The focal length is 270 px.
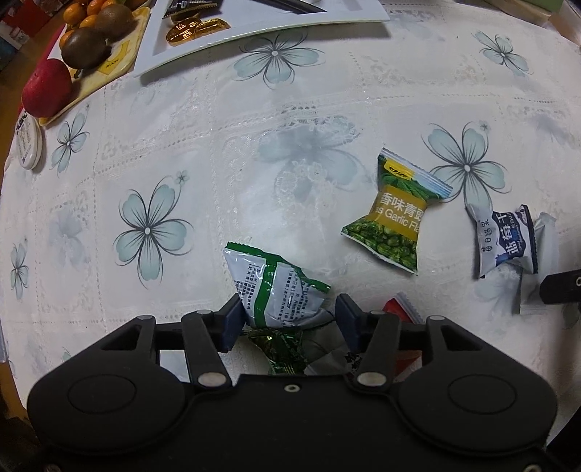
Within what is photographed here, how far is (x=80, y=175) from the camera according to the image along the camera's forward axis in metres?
0.209

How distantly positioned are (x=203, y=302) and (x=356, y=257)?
4.30 inches

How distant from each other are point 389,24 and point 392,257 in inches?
9.03

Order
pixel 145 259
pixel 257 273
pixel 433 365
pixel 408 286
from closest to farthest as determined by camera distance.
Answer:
pixel 433 365, pixel 257 273, pixel 408 286, pixel 145 259

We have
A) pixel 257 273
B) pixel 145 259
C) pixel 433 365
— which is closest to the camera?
pixel 433 365

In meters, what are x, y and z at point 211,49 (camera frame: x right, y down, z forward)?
(-0.079, -0.180, 0.207)

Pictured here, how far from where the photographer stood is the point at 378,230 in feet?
0.494

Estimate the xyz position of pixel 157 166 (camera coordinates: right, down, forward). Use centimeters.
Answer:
(-11.1, -5.7, 19.7)

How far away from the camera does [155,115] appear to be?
8.05 inches

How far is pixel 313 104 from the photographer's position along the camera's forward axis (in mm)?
189

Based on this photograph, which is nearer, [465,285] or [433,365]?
[433,365]

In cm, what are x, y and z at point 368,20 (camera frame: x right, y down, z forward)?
(6.6, -18.9, 17.4)

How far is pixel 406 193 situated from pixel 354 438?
0.136 m

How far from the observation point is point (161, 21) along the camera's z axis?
0.674 ft

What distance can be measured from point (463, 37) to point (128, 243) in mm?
383

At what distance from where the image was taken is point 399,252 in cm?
15.3

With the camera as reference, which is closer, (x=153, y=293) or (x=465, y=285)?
(x=465, y=285)

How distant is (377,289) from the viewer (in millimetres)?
167

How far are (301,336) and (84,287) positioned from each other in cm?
20.2

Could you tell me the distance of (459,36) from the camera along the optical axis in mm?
185

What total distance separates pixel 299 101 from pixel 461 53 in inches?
7.05

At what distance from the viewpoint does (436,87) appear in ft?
0.593
